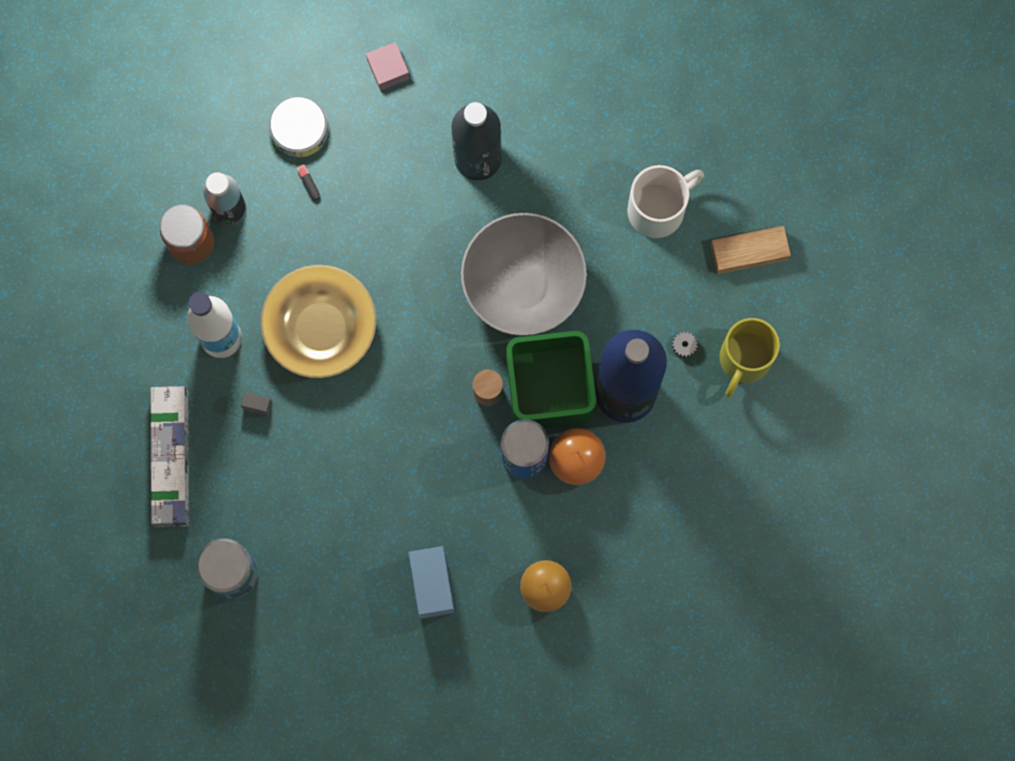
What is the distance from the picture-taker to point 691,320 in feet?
10.85

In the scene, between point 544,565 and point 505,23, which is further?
point 505,23

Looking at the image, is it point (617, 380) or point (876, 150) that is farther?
point (876, 150)

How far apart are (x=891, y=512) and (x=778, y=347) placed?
11.52 inches

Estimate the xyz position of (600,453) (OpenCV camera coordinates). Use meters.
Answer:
(0.132, 0.103, 3.211)

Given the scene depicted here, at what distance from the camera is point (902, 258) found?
10.902 feet

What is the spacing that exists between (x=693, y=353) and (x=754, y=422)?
133 millimetres

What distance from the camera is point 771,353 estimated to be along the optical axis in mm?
3270

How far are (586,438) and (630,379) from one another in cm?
20.4

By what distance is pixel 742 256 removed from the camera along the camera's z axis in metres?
3.30

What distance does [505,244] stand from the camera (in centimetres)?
331.0

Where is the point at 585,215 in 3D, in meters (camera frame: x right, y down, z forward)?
(0.115, -0.242, 3.336)

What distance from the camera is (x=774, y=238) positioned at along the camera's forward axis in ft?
10.83

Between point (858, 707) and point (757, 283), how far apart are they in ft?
2.05

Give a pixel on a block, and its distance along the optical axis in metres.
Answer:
[256, 403], 3.253 metres

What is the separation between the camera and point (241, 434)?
327.7 cm

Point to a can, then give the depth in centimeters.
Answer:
(524, 448), 314.9 centimeters

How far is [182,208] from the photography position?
323.6 centimetres
